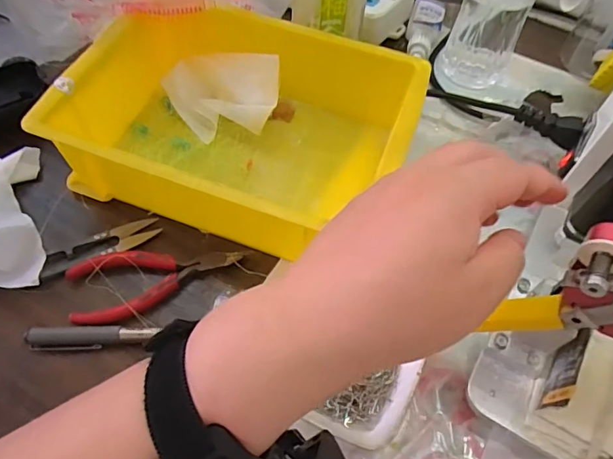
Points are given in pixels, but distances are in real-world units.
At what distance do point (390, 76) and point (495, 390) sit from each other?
0.799 ft

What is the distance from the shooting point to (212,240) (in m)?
0.35

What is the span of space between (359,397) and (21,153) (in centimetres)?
31.8

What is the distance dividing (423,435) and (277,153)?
24.0 cm

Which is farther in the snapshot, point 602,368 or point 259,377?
point 602,368

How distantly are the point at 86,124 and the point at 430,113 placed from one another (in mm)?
289

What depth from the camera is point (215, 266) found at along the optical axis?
0.34 m

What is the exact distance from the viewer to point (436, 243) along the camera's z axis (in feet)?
0.57

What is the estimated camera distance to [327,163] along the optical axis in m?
0.40

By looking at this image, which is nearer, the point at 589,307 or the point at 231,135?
the point at 589,307

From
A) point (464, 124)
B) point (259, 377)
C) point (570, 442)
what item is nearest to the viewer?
point (259, 377)

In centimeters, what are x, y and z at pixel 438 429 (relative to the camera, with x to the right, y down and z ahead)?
(8.2, 12.4, 29.9)

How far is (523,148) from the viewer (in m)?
0.41

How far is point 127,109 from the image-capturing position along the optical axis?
401 mm

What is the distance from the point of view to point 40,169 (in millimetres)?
390

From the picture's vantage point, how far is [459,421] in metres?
0.30

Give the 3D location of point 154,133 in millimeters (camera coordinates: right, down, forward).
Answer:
(-128, -81, 405)

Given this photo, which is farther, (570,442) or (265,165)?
(265,165)

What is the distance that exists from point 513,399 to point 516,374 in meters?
0.02

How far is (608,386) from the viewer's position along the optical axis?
0.903 feet

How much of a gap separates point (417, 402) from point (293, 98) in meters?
0.27

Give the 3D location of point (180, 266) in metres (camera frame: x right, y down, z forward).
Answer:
(-0.090, 0.026, 0.342)

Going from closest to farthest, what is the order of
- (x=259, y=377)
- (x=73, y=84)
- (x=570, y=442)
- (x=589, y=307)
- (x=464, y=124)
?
1. (x=259, y=377)
2. (x=589, y=307)
3. (x=570, y=442)
4. (x=73, y=84)
5. (x=464, y=124)
